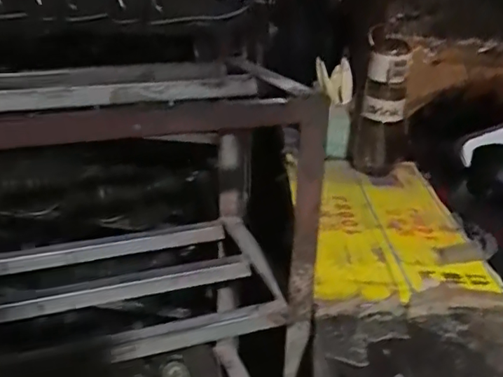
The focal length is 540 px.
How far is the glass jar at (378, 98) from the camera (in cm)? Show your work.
Edges: (385, 38), (377, 176)
Actual size ~ 23.4 cm
Apparent size = sqrt((385 - 377)**2 + (176 - 38)**2) = 138 px
Depth = focal length * actual size / apparent size = 540 * 23.4 / 138 = 91.6 cm
